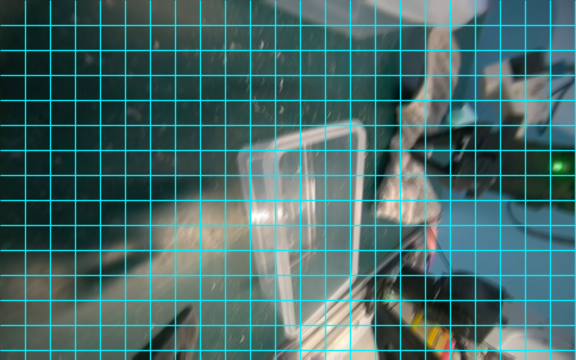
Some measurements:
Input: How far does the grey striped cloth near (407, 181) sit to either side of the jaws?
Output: From here, 17.5 cm right.
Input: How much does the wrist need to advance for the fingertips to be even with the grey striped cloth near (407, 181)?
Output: Roughly 20.1 cm ahead of the tips.
